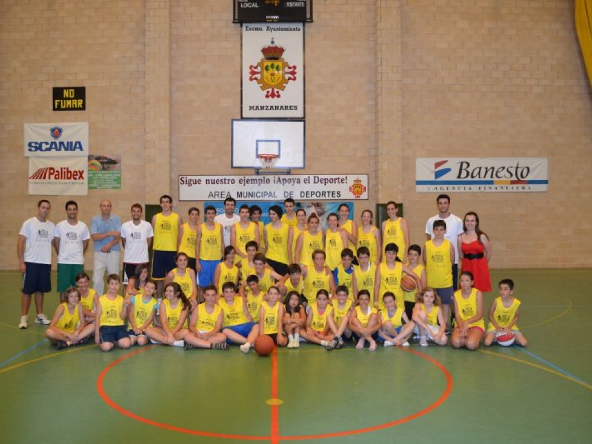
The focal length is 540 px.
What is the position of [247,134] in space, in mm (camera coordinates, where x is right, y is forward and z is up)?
(-1177, 13165, 2129)

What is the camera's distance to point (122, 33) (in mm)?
13212

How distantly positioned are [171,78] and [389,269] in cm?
841

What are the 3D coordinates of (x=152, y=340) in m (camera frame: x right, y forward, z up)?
(-1.81, 6.78, -1.49)

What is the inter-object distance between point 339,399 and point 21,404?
9.20 ft

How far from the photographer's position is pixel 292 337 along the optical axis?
6.77 metres

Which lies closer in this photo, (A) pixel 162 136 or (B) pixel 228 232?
(B) pixel 228 232

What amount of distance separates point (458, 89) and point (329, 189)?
403 cm

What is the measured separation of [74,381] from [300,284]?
340 cm

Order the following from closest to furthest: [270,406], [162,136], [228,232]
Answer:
[270,406], [228,232], [162,136]

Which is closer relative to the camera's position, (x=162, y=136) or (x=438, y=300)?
(x=438, y=300)

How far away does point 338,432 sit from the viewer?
419cm

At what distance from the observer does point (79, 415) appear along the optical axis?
4450 millimetres

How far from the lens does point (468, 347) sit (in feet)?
21.6

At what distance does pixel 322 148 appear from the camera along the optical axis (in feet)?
43.7

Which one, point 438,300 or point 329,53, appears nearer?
point 438,300

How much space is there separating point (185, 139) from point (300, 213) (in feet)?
18.6

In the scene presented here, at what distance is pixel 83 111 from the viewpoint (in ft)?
43.4

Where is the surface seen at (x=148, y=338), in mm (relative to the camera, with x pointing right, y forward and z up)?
(-1874, 6832, -1483)

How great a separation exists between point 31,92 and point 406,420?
493 inches

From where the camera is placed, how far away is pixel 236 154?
13.2 metres

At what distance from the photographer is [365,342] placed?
6.91 meters

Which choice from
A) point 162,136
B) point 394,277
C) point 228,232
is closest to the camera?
point 394,277
